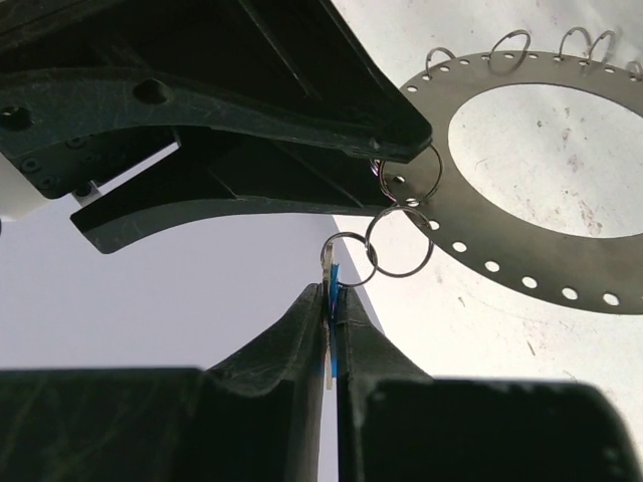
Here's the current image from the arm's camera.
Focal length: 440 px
How far from the camera would you say the spot at pixel column 478, row 290 is? In inches, please. Answer in a sentence.
That's 15.4 in.
How far from the camera would you say the spot at pixel column 212, row 40 is? In inches, please. Answer in a sentence.
That's 5.2 in.
How far from the camera would you say the spot at pixel column 605, row 219 is? In inches, please. Answer in a sentence.
That's 9.4 in.
How far from the camera would you say the spot at pixel column 318, row 68 is? In inches, please. Answer in a sentence.
That's 5.2 in.
How far from the camera would you say the spot at pixel column 164, row 242 is? In inches, please. Answer in a sentence.
That's 28.2 in.
How far from the camera would you say the spot at pixel column 617, row 34 is? In inches, please. Answer in a sentence.
That's 7.8 in.
In this image, is the spot at pixel column 565, row 261 over 10 in away from the camera? Answer yes or no.
no
